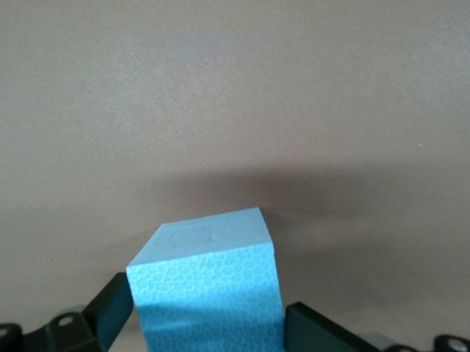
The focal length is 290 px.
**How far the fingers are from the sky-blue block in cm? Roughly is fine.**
5

